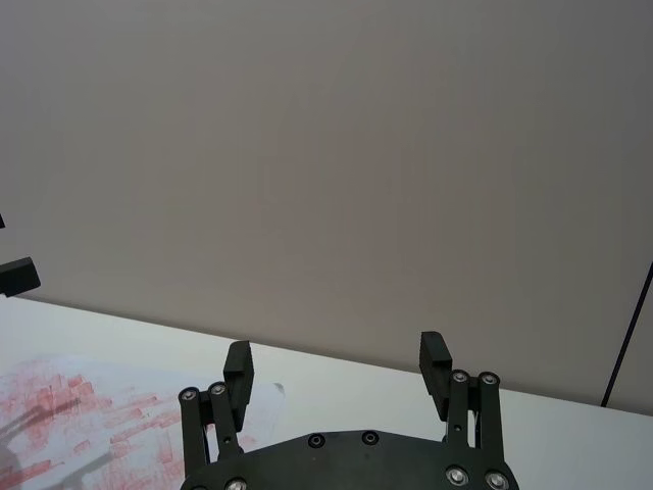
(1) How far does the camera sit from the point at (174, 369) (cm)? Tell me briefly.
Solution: In this image, the depth of the point at (174, 369) is roughly 43.5 cm.
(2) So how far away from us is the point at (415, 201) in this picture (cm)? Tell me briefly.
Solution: The point at (415, 201) sits 36.5 cm from the camera.
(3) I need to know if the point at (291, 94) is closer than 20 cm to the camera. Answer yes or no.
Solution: No.
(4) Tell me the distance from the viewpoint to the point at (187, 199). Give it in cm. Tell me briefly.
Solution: The point at (187, 199) lies at roughly 43.8 cm from the camera.
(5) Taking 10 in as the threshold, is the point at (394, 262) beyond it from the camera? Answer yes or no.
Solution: Yes.
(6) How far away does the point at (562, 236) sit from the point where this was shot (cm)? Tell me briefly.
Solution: The distance from the camera to the point at (562, 236) is 34.0 cm.
